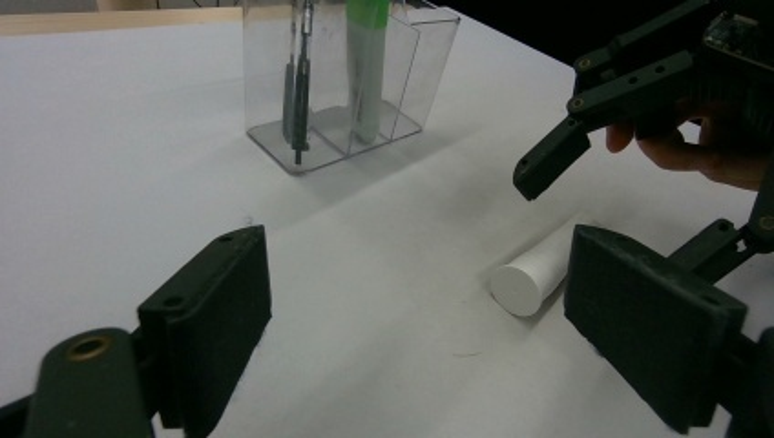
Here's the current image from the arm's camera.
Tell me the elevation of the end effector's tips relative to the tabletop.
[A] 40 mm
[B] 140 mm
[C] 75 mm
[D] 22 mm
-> [C]
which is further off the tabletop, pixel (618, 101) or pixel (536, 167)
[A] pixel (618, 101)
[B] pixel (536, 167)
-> [A]
